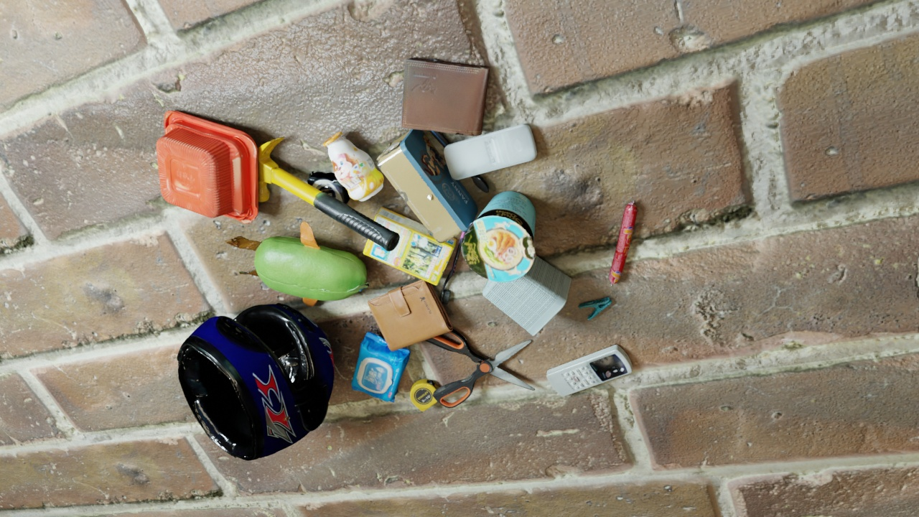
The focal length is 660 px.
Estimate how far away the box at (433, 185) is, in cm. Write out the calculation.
Opposite edges: (396, 140), (466, 230)
True size ≈ 17.5 cm
Size in pixels = √((466 - 396)² + (230 - 140)²) = 114 px
Distance = focal length × true size / size in pixels = 660 × 17.5 / 114 = 101.3 cm
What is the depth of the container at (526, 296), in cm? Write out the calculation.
Opposite edges: (488, 280), (544, 326)
True size ≈ 11.7 cm
Size in pixels = √((544 - 488)² + (326 - 280)²) = 72 px
Distance = focal length × true size / size in pixels = 660 × 11.7 / 72 = 107.2 cm
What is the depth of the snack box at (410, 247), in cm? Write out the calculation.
Opposite edges: (373, 219), (452, 254)
True size ≈ 14.6 cm
Size in pixels = √((452 - 373)² + (254 - 219)²) = 86 px
Distance = focal length × true size / size in pixels = 660 × 14.6 / 86 = 112.0 cm
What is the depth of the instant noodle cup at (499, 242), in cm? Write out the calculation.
Opposite edges: (502, 192), (502, 282)
True size ≈ 13.7 cm
Size in pixels = 282 - 192 = 90 px
Distance = focal length × true size / size in pixels = 660 × 13.7 / 90 = 100.5 cm
